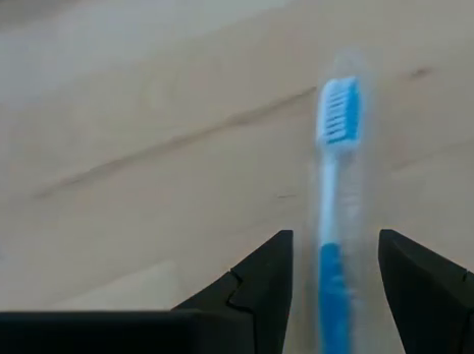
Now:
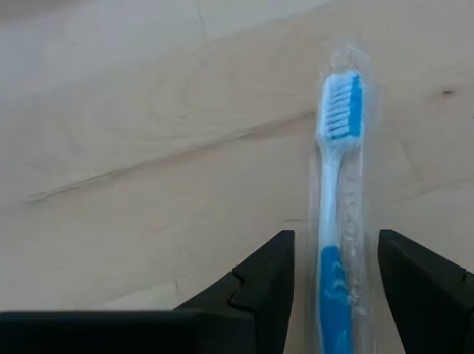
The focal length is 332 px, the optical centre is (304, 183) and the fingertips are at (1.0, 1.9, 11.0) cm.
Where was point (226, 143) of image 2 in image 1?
[221, 130]
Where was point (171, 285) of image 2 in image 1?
[167, 265]
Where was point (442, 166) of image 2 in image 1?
[419, 140]
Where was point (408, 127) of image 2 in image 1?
[388, 106]
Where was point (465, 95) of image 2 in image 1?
[439, 74]
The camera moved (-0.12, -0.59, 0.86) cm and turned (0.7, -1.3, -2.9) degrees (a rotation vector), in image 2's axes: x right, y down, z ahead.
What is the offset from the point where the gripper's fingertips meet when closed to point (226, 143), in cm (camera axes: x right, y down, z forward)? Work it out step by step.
Match in image 1: (221, 130)
Lens distortion: small
Without the rotation = (221, 130) rotated by (-0.7, 1.3, 2.9) degrees = (232, 131)
Shift in y = 131 - 143 = -12 px
Pixels from centre = 131 - 183 = -52 px
Depth = (focal length · move down - pixels from centre · move ahead) / shift = (332 · (-0.59) - (-52) · 0.86) / (-12) = (-195.88 - (-44.72)) / (-12) = -151.16 / (-12) = 12.6 cm
Right of the camera = (x - centre x) · depth / focal length = (226 - 304) · 12.6 / 332 = -3.0 cm
Down from the camera = (y - centre y) · depth / focal length = (143 - 183) · 12.6 / 332 = -1.5 cm
Offset = (right, down, depth) - fingertips = (-3.0, -1.5, 12.6) - (1.0, 1.9, 11.0) = (-4.0, -3.4, 1.6) cm
Would the fingertips close on that exact spot? no
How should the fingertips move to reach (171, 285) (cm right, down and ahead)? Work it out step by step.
Match in image 1: (167, 265)
Lens distortion: small
Without the rotation = (167, 265) rotated by (-0.7, 1.3, 2.9) degrees = (171, 262)
Shift in y = 262 - 285 = -23 px
Pixels from centre = 262 - 183 = 79 px
Depth = (focal length · move down - pixels from centre · move ahead) / shift = (332 · (-0.59) - 79 · 0.86) / (-23) = (-195.88 - 67.94) / (-23) = -263.82 / (-23) = 11.5 cm
Right of the camera = (x - centre x) · depth / focal length = (171 - 304) · 11.5 / 332 = -4.6 cm
Down from the camera = (y - centre y) · depth / focal length = (285 - 183) · 11.5 / 332 = 3.5 cm
Offset = (right, down, depth) - fingertips = (-4.6, 3.5, 11.5) - (1.0, 1.9, 11.0) = (-5.6, 1.6, 0.5) cm
Would the fingertips close on that exact spot? no
